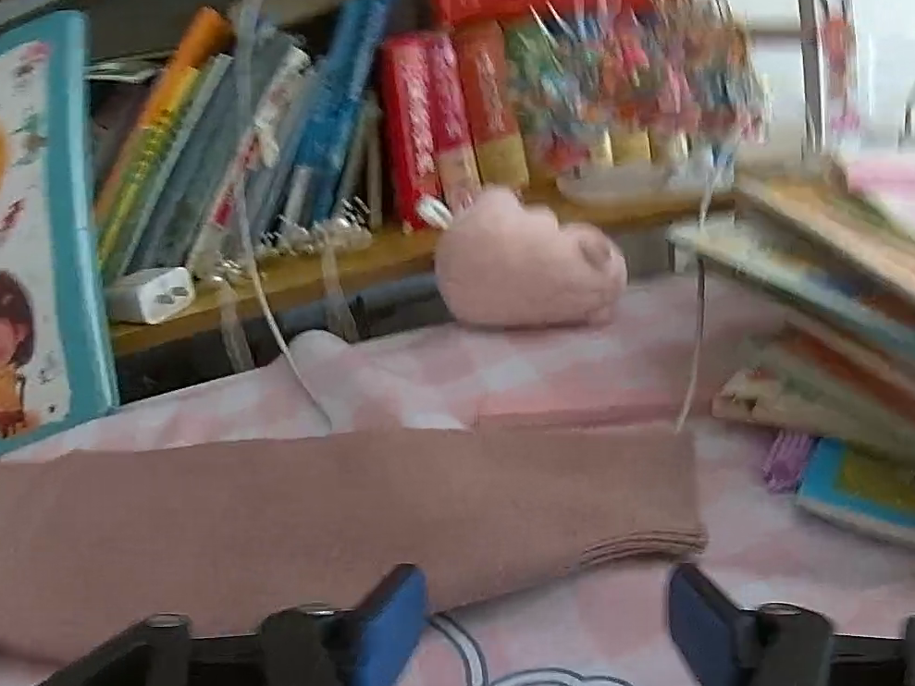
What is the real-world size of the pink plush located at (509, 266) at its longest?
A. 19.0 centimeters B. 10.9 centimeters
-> B
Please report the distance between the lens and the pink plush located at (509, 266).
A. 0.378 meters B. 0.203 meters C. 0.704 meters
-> A
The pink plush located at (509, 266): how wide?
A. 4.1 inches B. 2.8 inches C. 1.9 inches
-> B
